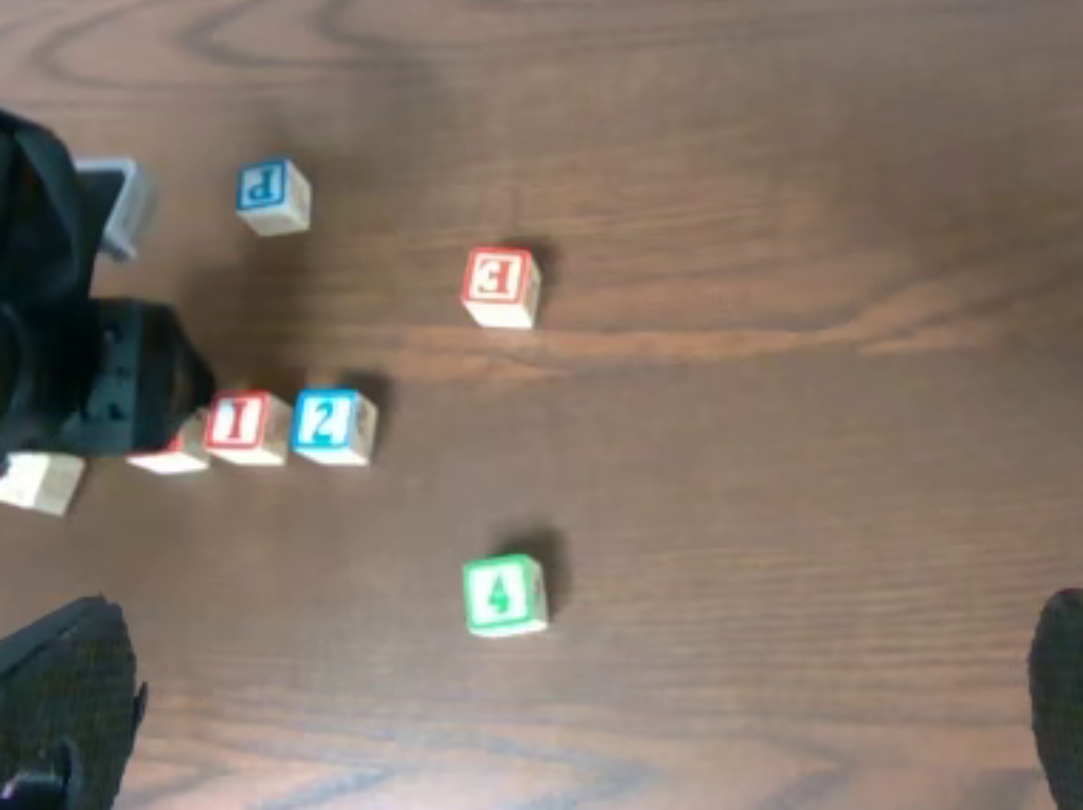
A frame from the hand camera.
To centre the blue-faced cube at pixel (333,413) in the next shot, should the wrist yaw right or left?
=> left
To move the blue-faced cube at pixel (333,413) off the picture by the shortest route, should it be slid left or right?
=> left
